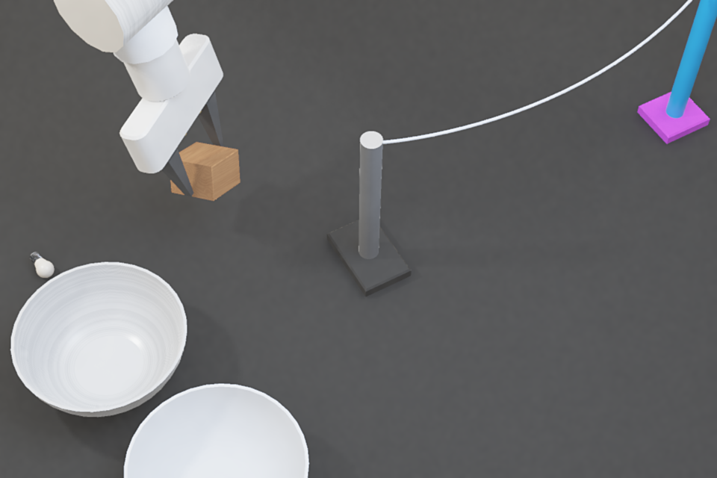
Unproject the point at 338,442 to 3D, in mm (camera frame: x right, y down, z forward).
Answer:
(-21, 213, 1268)

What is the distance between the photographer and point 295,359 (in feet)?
4.35

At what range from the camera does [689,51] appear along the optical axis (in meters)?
1.43

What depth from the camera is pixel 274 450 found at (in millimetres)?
1241

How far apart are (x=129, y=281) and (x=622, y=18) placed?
0.77 meters

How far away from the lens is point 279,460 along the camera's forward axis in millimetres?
1235

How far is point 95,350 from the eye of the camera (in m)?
1.33

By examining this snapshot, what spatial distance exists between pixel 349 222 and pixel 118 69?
0.39m

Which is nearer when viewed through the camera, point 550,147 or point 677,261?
point 677,261

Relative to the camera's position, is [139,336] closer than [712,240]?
Yes

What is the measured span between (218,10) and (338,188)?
0.35m

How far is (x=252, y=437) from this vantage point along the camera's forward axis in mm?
1254

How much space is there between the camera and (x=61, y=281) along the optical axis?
1.31m

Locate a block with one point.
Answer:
(210,169)

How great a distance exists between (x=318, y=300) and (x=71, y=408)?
306 millimetres

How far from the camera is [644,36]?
1620 mm

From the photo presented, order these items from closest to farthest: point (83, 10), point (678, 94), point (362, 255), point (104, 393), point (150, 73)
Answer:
1. point (83, 10)
2. point (150, 73)
3. point (104, 393)
4. point (362, 255)
5. point (678, 94)

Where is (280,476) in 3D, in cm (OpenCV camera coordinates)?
(-7.9, 24.1, 122.9)

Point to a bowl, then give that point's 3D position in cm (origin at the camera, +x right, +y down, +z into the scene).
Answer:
(99, 339), at (-28.5, 11.1, 133.4)
